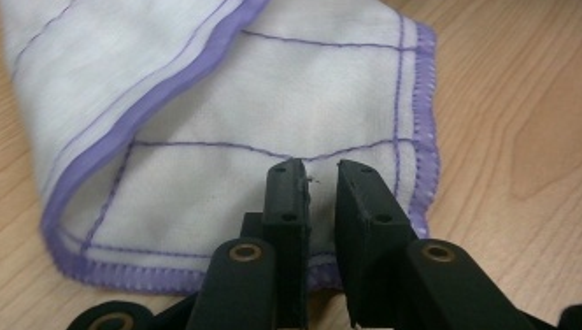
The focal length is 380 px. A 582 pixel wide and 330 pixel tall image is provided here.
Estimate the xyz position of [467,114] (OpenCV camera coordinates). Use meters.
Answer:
(0.062, -0.017, 0.135)

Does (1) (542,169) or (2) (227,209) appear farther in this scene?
(1) (542,169)

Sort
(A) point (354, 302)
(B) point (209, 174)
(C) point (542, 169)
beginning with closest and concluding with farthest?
1. (A) point (354, 302)
2. (B) point (209, 174)
3. (C) point (542, 169)

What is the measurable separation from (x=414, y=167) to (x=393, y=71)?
0.035 metres

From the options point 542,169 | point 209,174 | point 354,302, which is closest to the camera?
point 354,302

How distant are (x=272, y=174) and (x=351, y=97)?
0.040 m

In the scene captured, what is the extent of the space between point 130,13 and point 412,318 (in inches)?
3.71

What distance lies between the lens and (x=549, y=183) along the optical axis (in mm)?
124

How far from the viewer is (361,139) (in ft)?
0.347

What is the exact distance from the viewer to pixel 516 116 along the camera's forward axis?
5.36 inches

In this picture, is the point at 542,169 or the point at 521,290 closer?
the point at 521,290

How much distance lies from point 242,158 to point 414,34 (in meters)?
0.075

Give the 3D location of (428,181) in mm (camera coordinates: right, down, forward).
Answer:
(37, 5, 104)

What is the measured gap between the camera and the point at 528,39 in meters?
0.156

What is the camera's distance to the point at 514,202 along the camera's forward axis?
0.391 feet

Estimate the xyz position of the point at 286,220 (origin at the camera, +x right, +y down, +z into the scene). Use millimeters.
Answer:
(-1, 11, 75)

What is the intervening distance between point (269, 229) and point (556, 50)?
148 millimetres

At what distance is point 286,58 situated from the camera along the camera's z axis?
120mm

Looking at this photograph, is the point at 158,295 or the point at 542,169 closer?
the point at 158,295

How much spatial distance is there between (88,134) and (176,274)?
0.121 feet

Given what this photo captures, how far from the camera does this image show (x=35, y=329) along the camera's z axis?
0.307ft

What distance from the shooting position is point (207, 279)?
6.2 centimetres

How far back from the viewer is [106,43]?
0.298ft
